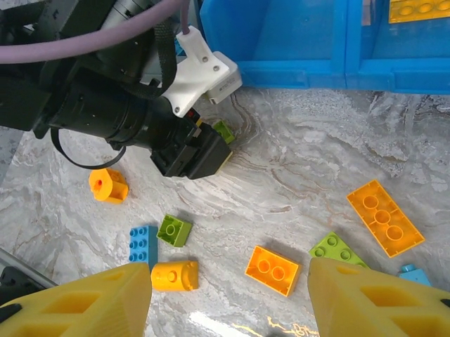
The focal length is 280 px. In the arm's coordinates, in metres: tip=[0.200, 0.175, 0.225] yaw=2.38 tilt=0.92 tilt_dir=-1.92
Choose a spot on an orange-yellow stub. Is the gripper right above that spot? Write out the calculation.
Orange-yellow stub: pixel (174, 276)
Where the gripper would land: (328, 274)
Error right in the image ≈ -0.160 m
Error up in the image ≈ 0.000 m
Image right, in the arm's axes = (cos(yaw), sin(yaw)) = (cos(2.38), sin(2.38)) = (-0.724, 0.690)
Image up, in the arm's axes = (-sin(yaw), cos(yaw)) = (-0.690, -0.724)
Move = error right × image right + error up × image up = -0.160 × (-0.724, 0.690) + 0.000 × (-0.690, -0.724) = (0.116, -0.110) m
Goal = tip + move = (0.200, 0.175) + (0.116, -0.110) = (0.316, 0.065) m
Length of the move = √(0.116² + (-0.110)²) = 0.160 m
Lined up (within 0.02 m)? 0.160 ≥ 0.02, so no
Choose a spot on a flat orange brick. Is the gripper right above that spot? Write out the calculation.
Flat orange brick: pixel (273, 269)
Where the gripper would land: (328, 274)
Error right in the image ≈ -0.048 m
Error up in the image ≈ 0.005 m
Image right, in the arm's axes = (cos(yaw), sin(yaw)) = (cos(2.38), sin(2.38)) = (-0.724, 0.690)
Image up, in the arm's axes = (-sin(yaw), cos(yaw)) = (-0.690, -0.724)
Move = error right × image right + error up × image up = -0.048 × (-0.724, 0.690) + 0.005 × (-0.690, -0.724) = (0.031, -0.037) m
Goal = tip + move = (0.200, 0.175) + (0.031, -0.037) = (0.231, 0.138) m
Length of the move = √(0.031² + (-0.037)²) = 0.048 m
Lined up (within 0.02 m)? 0.048 ≥ 0.02, so no
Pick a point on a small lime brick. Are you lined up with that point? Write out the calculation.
Small lime brick: pixel (174, 230)
Where the gripper would land: (328, 274)
Error right in the image ≈ -0.170 m
Error up in the image ≈ 0.054 m
Image right, in the arm's axes = (cos(yaw), sin(yaw)) = (cos(2.38), sin(2.38)) = (-0.724, 0.690)
Image up, in the arm's axes = (-sin(yaw), cos(yaw)) = (-0.690, -0.724)
Move = error right × image right + error up × image up = -0.170 × (-0.724, 0.690) + 0.054 × (-0.690, -0.724) = (0.086, -0.156) m
Goal = tip + move = (0.200, 0.175) + (0.086, -0.156) = (0.286, 0.019) m
Length of the move = √(0.086² + (-0.156)²) = 0.178 m
Lined up (within 0.02 m)? 0.178 ≥ 0.02, so no
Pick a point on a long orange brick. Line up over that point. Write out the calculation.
Long orange brick: pixel (384, 217)
Where the gripper would land: (328, 274)
Error right in the image ≈ 0.058 m
Error up in the image ≈ 0.045 m
Image right, in the arm's axes = (cos(yaw), sin(yaw)) = (cos(2.38), sin(2.38)) = (-0.724, 0.690)
Image up, in the arm's axes = (-sin(yaw), cos(yaw)) = (-0.690, -0.724)
Move = error right × image right + error up × image up = 0.058 × (-0.724, 0.690) + 0.045 × (-0.690, -0.724) = (-0.073, 0.007) m
Goal = tip + move = (0.200, 0.175) + (-0.073, 0.007) = (0.127, 0.182) m
Length of the move = √((-0.073)² + 0.007²) = 0.073 m
Already lined up (within 0.02 m)? 0.073 ≥ 0.02, so no
